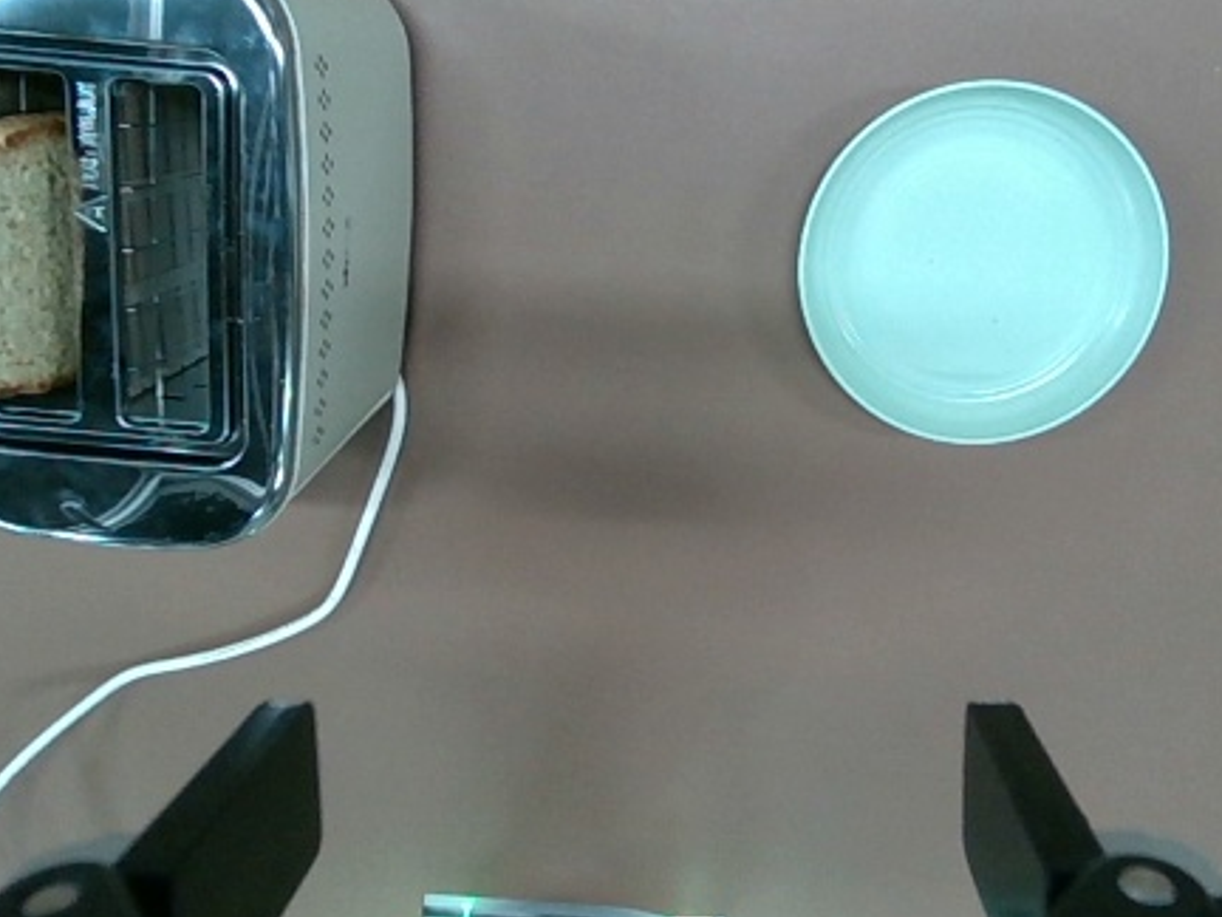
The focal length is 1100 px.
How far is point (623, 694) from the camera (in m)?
0.672
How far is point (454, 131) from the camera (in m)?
0.595
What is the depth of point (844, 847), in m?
0.696
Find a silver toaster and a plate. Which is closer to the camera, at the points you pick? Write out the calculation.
Silver toaster: at (227, 77), depth ~ 41.2 cm
Plate: at (980, 275), depth ~ 60.7 cm
Comparison: 41.2 < 60.7
Closer: silver toaster
